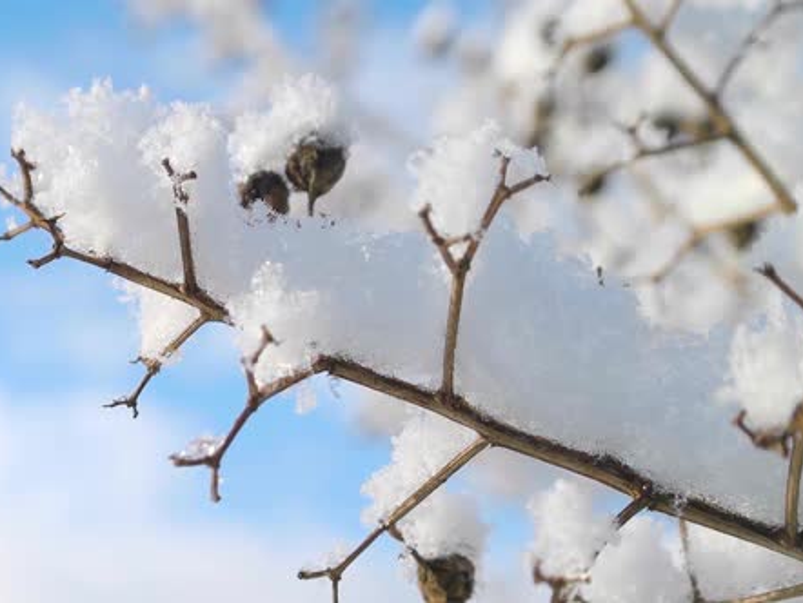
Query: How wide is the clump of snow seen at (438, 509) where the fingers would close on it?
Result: 0.5 inches
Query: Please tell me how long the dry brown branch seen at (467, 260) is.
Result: 0.9 inches
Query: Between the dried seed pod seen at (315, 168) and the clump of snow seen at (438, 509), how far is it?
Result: 1.4 inches
